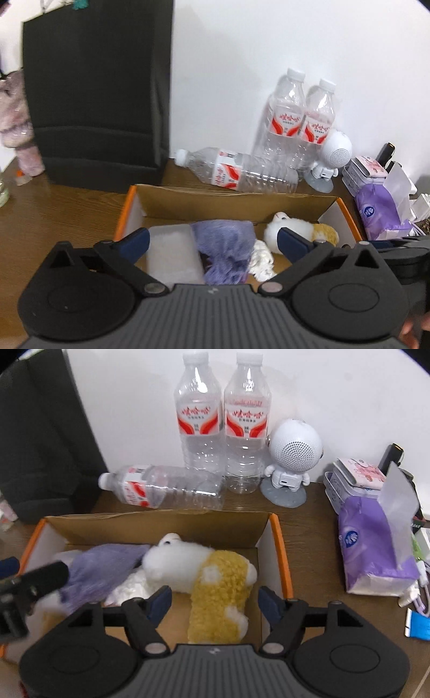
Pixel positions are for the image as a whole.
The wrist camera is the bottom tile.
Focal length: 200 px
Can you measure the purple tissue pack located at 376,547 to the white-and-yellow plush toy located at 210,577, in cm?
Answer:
approx. 19.7cm
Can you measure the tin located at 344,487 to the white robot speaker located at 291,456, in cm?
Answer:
approx. 10.8cm
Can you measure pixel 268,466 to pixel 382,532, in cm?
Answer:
approx. 19.7cm
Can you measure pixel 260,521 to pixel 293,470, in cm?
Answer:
approx. 11.7cm
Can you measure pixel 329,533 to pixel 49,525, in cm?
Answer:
approx. 43.2cm
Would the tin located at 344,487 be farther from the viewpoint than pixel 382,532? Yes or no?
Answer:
yes
